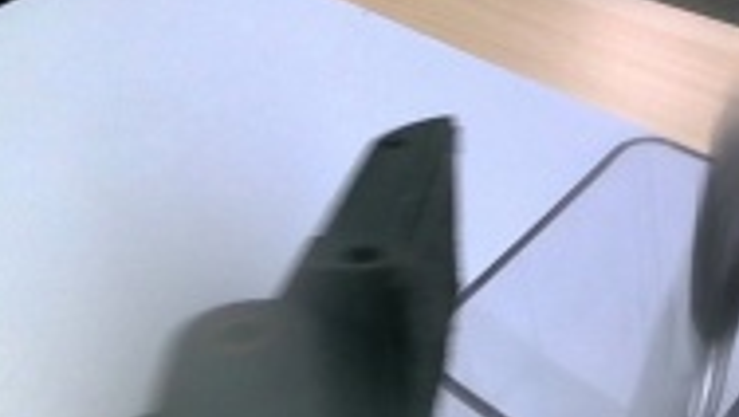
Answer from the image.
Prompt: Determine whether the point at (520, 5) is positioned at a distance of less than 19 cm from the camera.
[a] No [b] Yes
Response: a

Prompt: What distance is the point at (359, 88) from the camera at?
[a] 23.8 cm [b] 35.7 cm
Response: b

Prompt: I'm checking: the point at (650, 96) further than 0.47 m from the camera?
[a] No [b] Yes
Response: a

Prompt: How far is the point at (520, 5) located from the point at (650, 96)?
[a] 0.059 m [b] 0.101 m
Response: b

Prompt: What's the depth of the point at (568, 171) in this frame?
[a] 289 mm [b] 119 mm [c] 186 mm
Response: a

